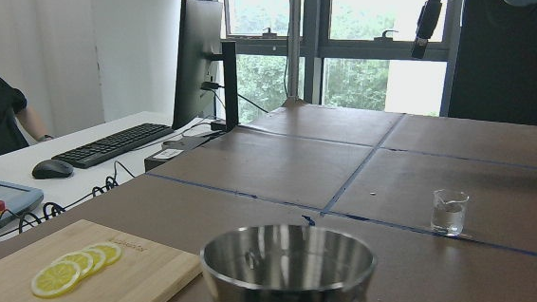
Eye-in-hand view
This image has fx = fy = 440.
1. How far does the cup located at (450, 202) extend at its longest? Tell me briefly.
About 68 millimeters.
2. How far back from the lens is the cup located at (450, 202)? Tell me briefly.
Roughly 662 millimeters.
